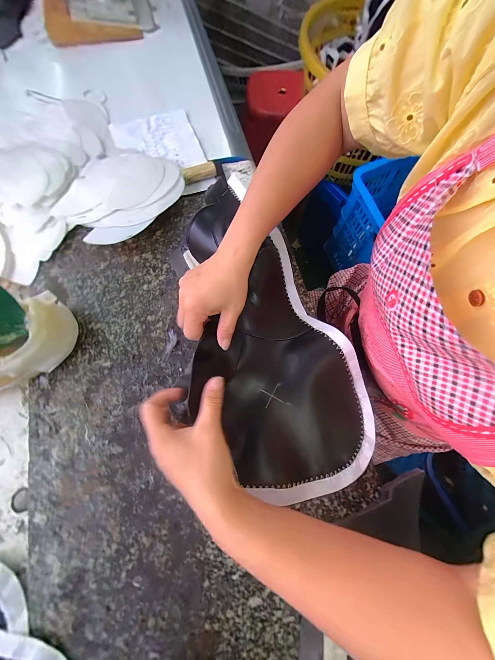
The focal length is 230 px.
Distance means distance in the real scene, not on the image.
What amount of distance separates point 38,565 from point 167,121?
0.695 m

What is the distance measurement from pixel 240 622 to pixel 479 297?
36.6 centimetres

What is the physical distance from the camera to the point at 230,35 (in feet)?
4.056

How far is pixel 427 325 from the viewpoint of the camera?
0.483 ft

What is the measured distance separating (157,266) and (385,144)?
1.003 feet

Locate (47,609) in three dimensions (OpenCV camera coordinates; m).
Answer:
(-0.195, 0.273, 0.221)

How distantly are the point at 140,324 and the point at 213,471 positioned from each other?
0.213 meters

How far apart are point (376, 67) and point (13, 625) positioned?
596 mm

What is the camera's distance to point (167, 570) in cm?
23.4

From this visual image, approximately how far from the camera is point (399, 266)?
173 mm

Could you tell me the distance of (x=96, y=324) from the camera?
1.011 feet

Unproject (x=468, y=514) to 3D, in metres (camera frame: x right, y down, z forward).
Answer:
(0.599, 0.501, 0.614)

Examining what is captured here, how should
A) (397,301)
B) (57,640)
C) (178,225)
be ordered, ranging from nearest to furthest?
(397,301)
(57,640)
(178,225)

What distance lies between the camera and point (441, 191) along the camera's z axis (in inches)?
6.89

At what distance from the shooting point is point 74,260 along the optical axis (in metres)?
0.335

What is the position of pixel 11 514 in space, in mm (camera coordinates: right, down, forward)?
(-271, 212, 260)

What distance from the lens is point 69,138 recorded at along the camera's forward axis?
42.4cm

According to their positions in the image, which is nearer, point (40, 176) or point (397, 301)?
point (397, 301)

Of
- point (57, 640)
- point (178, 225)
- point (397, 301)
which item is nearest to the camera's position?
point (397, 301)

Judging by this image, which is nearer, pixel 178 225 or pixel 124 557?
pixel 124 557

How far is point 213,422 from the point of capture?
8.10 inches

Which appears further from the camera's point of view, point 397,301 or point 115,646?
point 115,646

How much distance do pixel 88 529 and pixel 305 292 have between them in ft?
1.256
